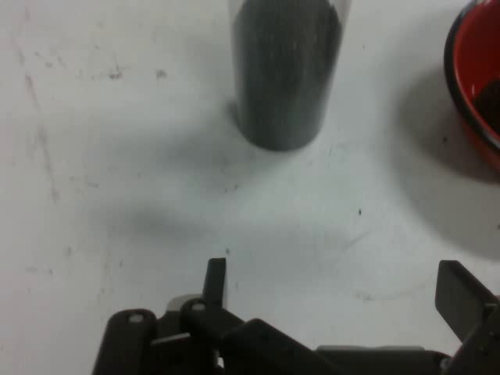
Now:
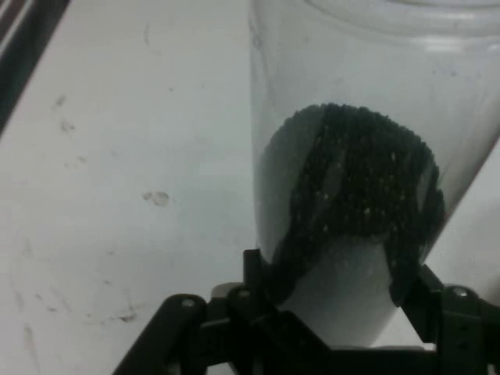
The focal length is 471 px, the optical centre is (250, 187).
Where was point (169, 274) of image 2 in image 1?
[153, 47]
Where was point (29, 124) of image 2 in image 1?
out of view
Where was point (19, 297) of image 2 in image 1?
[22, 54]
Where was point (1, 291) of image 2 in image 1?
[6, 49]
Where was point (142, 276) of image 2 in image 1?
[129, 46]
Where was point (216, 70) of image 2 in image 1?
out of view
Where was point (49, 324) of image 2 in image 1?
[48, 76]
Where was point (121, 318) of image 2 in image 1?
[110, 77]
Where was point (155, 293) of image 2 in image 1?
[140, 60]
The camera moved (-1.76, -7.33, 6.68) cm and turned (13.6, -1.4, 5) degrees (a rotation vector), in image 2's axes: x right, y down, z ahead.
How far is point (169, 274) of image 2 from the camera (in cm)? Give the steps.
Match in image 1: (153, 47)
Lens distortion: small
Corrected for the turn = (153, 47) rotated by (-13.6, 1.4, -5) degrees = (162, 171)
Disparity in y = 171 − 274 = -103 px
Pixels from centre = 171 − 187 = -16 px
Depth = (focal length × move down − pixels from centre × move ahead) ÷ disparity = (471 × (-7.33) − (-16) × 6.68) ÷ (-103) = (-3452.43 − (-106.88)) ÷ (-103) = -3345.55 ÷ (-103) = 32.5 cm
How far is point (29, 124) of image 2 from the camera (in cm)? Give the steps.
Match in image 1: out of view, so can't triangulate
Depth by eye ≈ 43.2 cm
